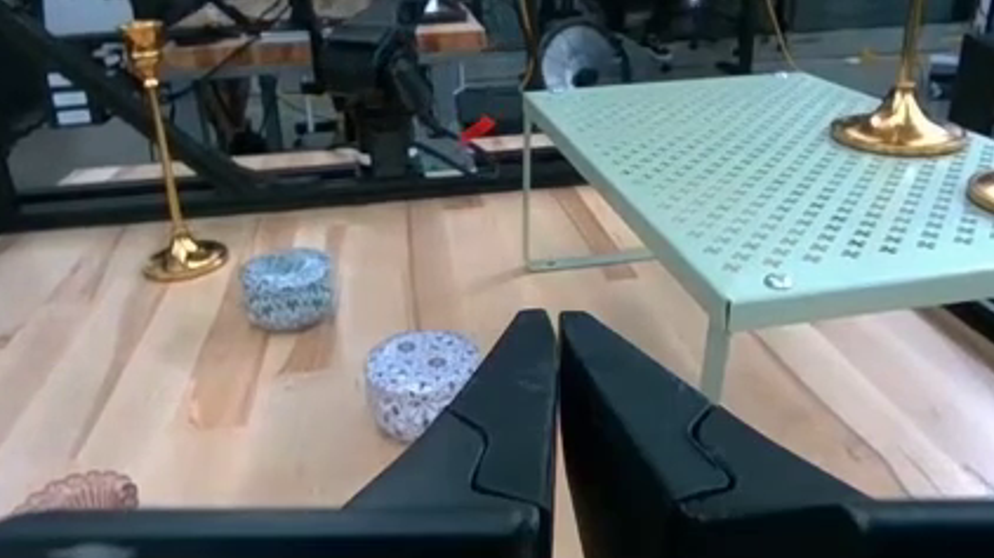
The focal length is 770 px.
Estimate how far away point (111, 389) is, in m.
0.463
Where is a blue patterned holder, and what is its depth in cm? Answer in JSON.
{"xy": [288, 276], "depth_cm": 51.2}
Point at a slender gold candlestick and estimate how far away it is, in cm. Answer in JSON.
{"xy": [187, 260], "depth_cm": 61.9}
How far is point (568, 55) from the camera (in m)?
3.525
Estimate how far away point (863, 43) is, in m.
4.725
